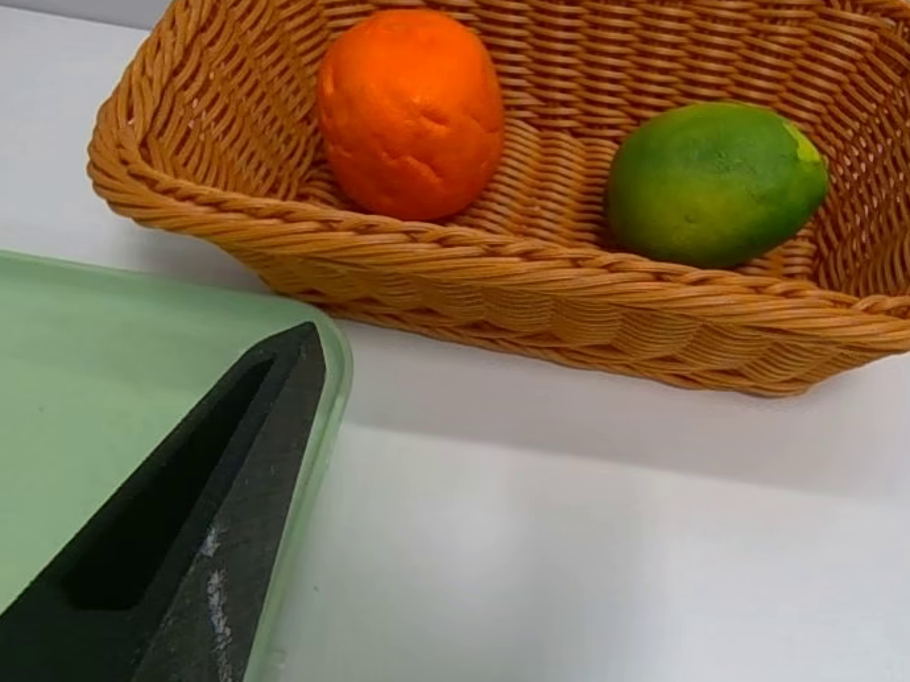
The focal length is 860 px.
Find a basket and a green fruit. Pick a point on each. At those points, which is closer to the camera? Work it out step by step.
Basket: at (633, 29), depth ≈ 38.3 cm
Green fruit: at (720, 174), depth ≈ 31.7 cm
Comparison: 31.7 < 38.3
Closer: green fruit
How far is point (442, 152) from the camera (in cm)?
31.9
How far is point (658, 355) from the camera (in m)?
0.326
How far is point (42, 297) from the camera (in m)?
0.338
